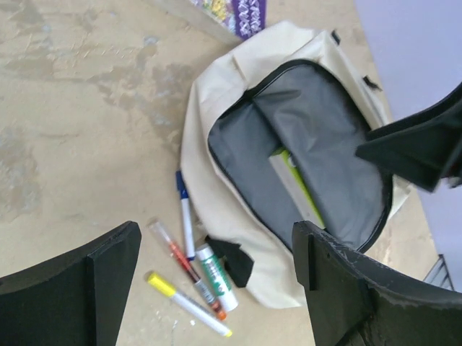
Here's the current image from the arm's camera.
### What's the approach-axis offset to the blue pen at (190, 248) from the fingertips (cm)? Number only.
9.5

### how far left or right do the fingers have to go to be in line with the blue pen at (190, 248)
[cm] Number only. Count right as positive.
-4.5

